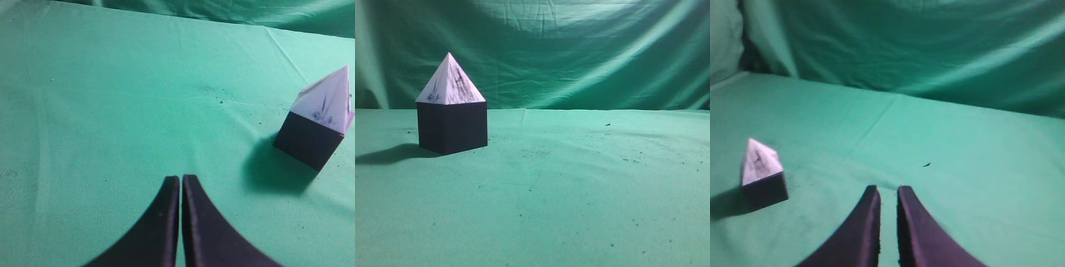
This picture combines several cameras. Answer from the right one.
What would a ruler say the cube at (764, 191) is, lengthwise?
About 0.113 meters.
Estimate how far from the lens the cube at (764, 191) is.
About 0.439 meters.
